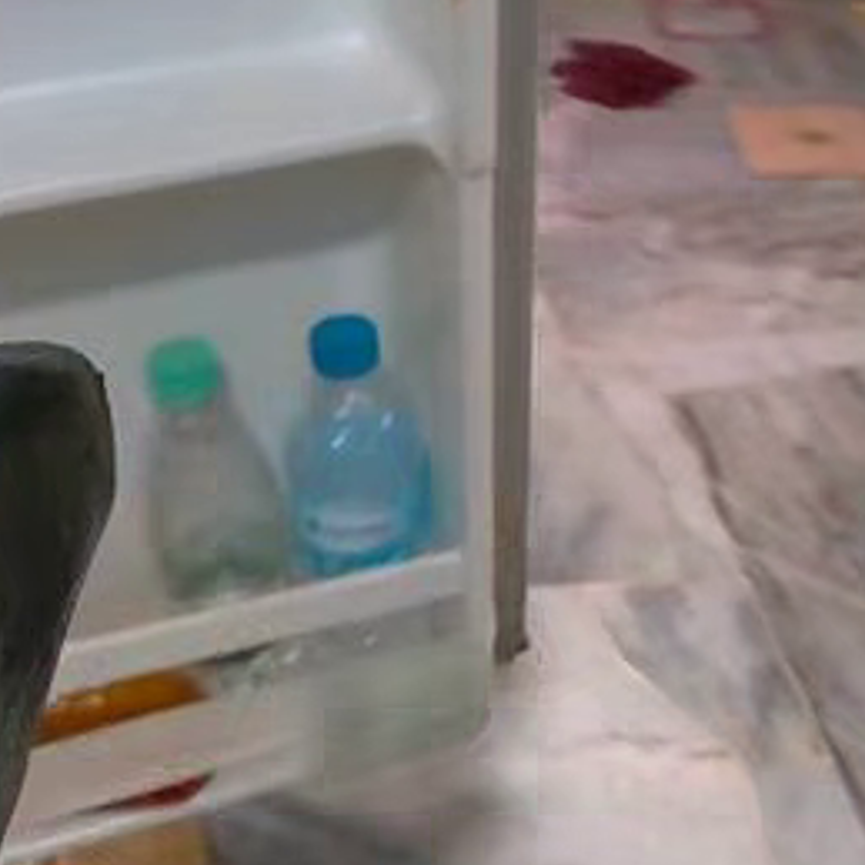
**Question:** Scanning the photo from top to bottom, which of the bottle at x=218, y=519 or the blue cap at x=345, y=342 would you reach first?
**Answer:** the blue cap

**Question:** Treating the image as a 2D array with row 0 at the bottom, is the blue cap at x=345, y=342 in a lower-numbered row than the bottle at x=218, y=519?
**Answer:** no

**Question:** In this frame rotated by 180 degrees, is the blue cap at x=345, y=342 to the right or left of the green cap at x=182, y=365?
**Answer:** left

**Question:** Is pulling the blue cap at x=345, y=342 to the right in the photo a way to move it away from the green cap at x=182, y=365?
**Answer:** yes

